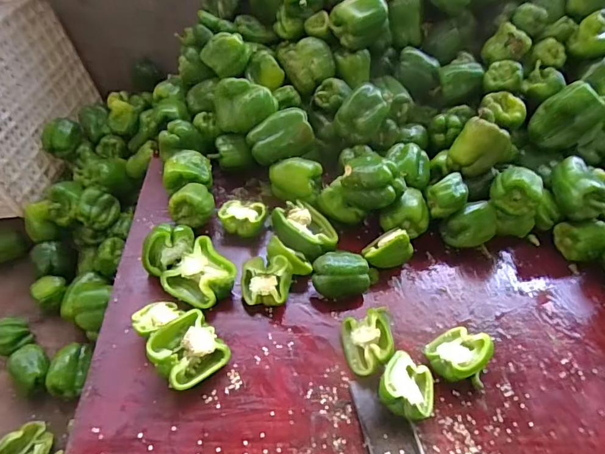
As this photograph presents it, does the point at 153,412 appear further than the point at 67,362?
No

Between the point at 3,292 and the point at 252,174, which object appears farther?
the point at 3,292

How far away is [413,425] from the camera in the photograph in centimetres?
54.7

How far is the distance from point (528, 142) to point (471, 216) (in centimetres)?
24.0

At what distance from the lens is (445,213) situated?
0.74m

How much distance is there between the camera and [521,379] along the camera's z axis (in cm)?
61.7

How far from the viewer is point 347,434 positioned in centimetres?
53.0

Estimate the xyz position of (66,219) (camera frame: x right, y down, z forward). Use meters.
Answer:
(-0.516, -0.015, 0.952)

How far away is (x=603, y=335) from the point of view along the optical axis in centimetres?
68.0

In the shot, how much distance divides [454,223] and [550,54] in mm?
432

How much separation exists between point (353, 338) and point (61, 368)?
53.7cm

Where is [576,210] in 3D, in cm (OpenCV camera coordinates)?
(46.1, -2.7, 73.5)

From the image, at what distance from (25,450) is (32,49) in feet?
2.90

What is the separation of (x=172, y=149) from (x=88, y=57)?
2.207ft

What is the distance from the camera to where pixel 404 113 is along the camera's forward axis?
833mm

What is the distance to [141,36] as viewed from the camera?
124.9 centimetres

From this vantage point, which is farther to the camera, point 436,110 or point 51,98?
point 51,98

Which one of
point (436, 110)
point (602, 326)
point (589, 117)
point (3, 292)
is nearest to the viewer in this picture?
point (602, 326)

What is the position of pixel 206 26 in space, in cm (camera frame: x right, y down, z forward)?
(-18.9, -39.4, 85.9)

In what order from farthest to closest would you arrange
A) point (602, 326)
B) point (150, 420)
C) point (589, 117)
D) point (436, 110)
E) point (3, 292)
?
point (3, 292)
point (436, 110)
point (589, 117)
point (602, 326)
point (150, 420)

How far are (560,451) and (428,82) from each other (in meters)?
0.67

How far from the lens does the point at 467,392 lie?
0.59m

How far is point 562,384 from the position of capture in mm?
621
